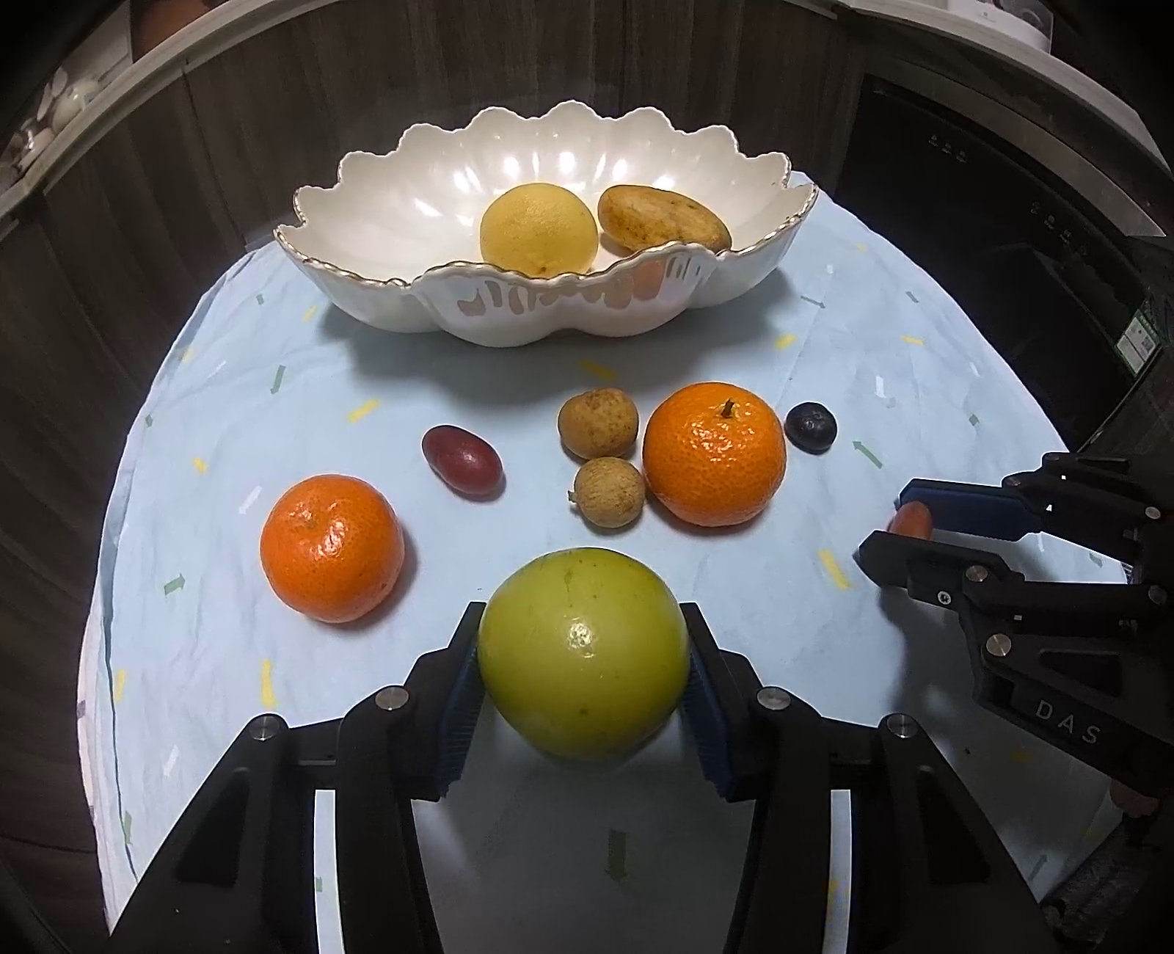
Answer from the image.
Query: If the robot turns its camera a little to the right, does the white scalloped bowl at <389, 243> move toward the middle of the view?
Options: no | yes
Result: no
Query: In a nearest-first ordering of the green apple and the round yellow fruit at <540, 230> by distance from the camera, would placing the round yellow fruit at <540, 230> first be correct or wrong?
Options: correct | wrong
Result: wrong
Query: Right or left: which direction should I push the white scalloped bowl at <389, 243> to widen its gap from the photo's centre line?
Options: right | left
Result: left
Query: With two side-by-side cameras at this spot, which would have the bigger pixel offset between views: the round yellow fruit at <540, 230> or the green apple?
Options: the round yellow fruit | the green apple
Result: the green apple
